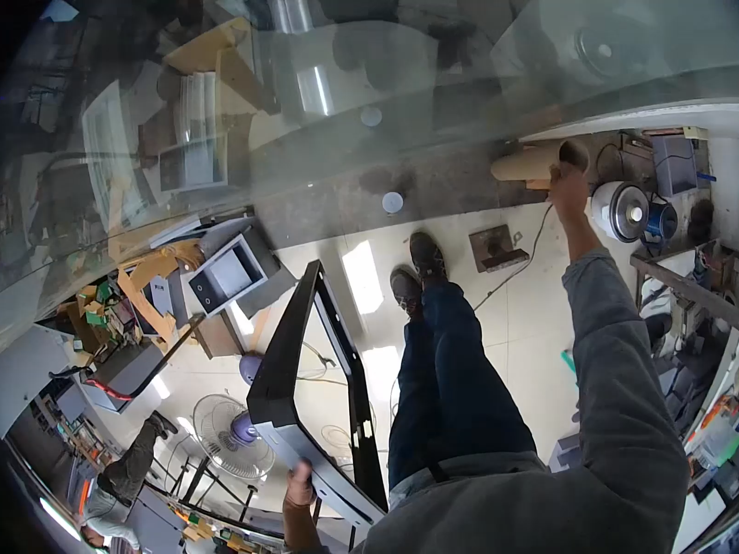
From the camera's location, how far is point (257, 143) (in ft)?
3.219

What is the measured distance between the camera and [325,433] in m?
1.455

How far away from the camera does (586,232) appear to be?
15.18 inches

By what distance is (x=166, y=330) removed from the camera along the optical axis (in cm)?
121.8

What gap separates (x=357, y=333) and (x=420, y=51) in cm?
120.0

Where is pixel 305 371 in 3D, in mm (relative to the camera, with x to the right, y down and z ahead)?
(-312, 450, 1293)

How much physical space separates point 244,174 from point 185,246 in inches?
17.17

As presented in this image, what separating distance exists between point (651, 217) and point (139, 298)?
2667mm

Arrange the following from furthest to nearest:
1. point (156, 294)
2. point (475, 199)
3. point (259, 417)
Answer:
point (156, 294)
point (475, 199)
point (259, 417)

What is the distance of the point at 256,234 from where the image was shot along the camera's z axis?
1.092m

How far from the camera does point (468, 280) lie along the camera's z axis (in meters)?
1.080

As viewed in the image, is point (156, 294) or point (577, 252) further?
point (156, 294)

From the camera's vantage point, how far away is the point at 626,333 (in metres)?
0.207

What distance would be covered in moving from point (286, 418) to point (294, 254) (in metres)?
0.821

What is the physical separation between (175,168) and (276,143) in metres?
0.462

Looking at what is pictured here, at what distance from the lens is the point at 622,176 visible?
2.692 ft

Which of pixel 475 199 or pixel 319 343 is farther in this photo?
pixel 319 343

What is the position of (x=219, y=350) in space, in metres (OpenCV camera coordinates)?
(-0.778, 0.375, 1.289)

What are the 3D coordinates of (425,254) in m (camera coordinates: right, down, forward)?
(0.202, -0.083, 1.024)

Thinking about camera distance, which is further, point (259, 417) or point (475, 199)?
point (475, 199)

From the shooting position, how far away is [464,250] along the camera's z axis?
103.7cm

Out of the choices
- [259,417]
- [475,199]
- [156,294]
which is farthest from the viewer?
[156,294]

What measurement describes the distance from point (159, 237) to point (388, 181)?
35.04 inches
